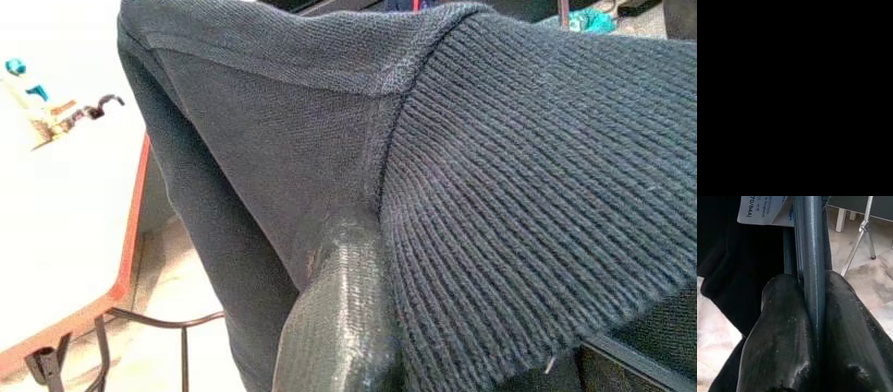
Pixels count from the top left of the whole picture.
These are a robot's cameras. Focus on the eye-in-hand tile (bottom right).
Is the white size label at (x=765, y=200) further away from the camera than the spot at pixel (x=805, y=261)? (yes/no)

Yes

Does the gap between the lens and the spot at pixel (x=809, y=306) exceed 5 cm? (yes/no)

Yes

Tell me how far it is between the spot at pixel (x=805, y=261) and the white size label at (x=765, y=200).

About 6 cm apart.

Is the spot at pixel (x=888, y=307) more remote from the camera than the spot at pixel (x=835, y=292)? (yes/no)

Yes

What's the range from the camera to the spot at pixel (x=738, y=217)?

13 cm or so.

